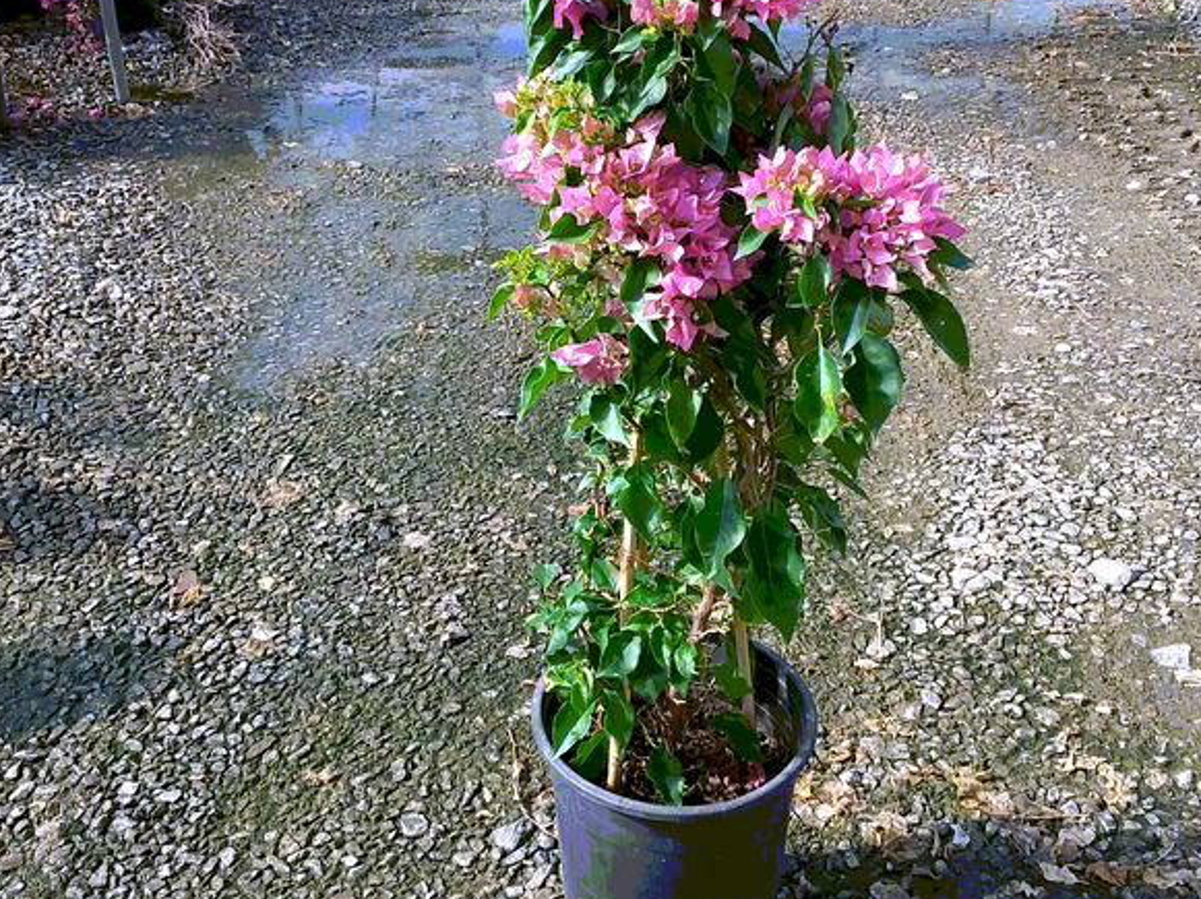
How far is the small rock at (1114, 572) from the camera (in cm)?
280.9
